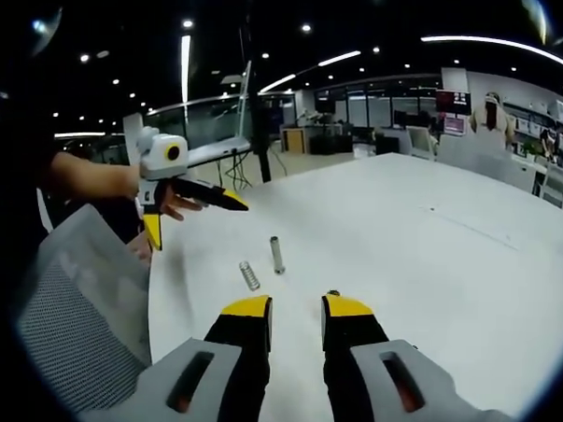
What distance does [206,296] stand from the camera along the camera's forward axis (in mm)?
245

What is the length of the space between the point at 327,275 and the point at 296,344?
0.364ft

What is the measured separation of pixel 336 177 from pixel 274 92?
5.938 metres

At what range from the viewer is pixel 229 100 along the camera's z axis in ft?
17.051

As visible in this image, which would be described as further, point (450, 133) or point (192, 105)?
point (192, 105)

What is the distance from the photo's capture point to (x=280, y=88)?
17.600ft

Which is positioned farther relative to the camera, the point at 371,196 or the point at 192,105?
the point at 192,105

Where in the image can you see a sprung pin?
(331, 293)

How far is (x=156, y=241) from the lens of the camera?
189mm

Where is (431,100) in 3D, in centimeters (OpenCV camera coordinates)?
(397.4, -298.8, 352.5)

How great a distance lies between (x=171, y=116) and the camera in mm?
4907

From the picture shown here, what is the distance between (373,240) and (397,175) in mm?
435

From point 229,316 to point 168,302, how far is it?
0.223 metres

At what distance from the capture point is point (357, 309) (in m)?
0.080

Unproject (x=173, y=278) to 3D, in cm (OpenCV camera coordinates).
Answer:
(-18.1, 11.2, 28.1)

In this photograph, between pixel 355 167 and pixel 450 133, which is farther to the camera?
pixel 450 133

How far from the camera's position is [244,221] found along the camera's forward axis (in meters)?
0.440

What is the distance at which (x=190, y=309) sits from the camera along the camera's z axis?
223mm
